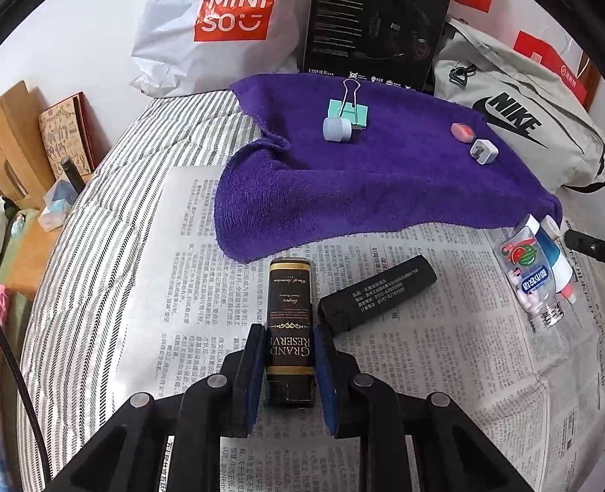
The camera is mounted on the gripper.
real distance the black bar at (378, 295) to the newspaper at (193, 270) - 10.4 centimetres
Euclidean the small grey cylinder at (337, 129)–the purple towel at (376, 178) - 8.8 centimetres
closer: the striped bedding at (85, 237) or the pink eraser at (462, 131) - The striped bedding
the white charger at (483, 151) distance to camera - 24.5 centimetres
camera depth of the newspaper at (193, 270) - 13.6 centimetres
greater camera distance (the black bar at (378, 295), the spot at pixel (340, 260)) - The spot at pixel (340, 260)
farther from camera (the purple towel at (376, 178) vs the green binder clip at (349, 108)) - The green binder clip
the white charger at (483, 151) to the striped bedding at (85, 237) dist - 41.8 centimetres
